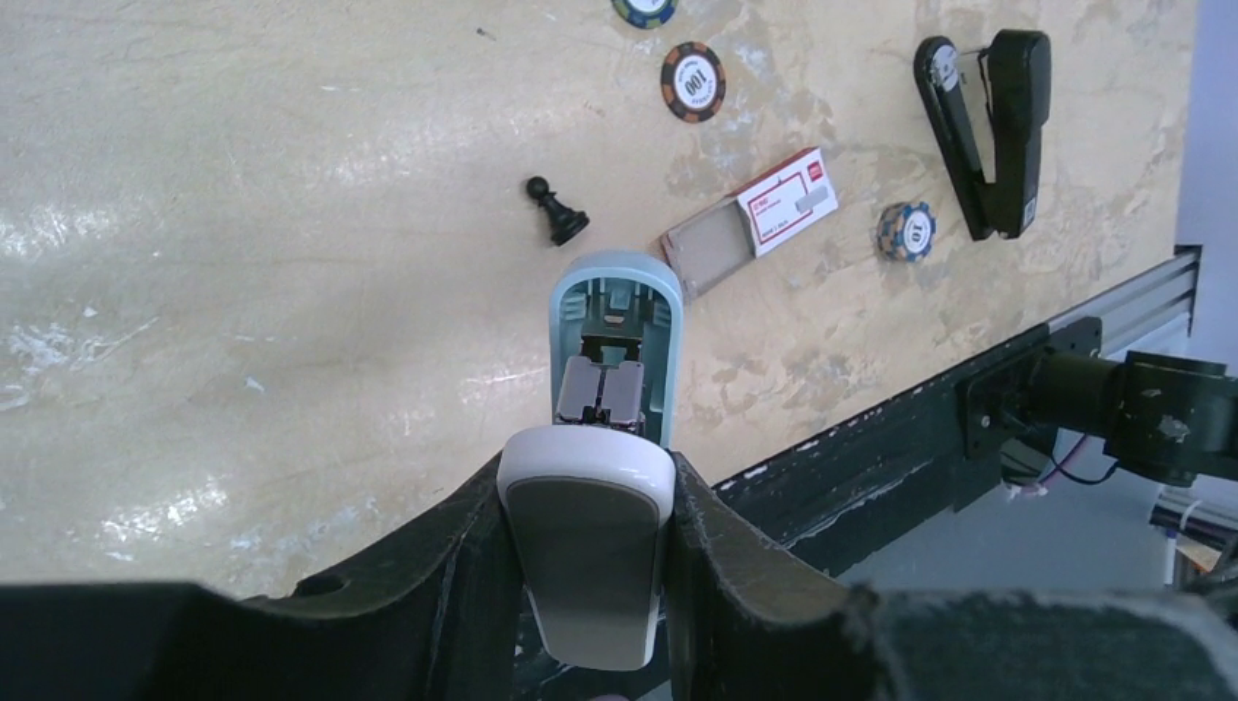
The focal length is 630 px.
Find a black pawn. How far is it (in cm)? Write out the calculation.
Position in the image: (570, 219)
Endpoints: (527, 185), (576, 234)
Size in pixels = sqrt((576 - 527)^2 + (234 - 185)^2) = 69 px
Physical size ≈ 3.2 cm
Distance = focal length * physical size / size in pixels = 630 * 3.2 / 69 = 29.2 cm
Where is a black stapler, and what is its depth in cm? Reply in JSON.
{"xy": [999, 203], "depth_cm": 44.1}
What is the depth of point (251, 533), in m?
0.27
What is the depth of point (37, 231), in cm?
21.5
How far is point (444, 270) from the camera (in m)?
0.28
